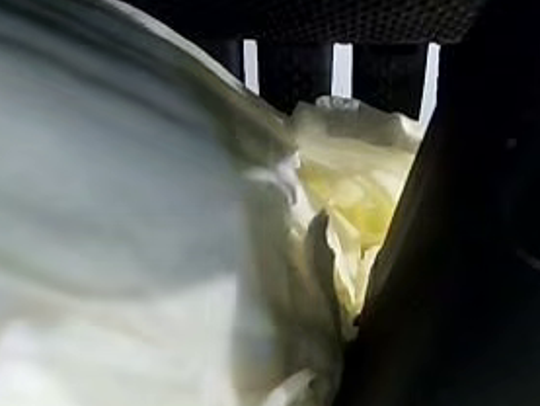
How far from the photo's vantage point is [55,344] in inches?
3.08

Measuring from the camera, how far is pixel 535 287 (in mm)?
53

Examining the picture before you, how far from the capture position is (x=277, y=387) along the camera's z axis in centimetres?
7.4

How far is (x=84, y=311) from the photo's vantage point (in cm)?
7.8

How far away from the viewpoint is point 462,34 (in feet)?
0.225

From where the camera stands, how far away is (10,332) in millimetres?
78
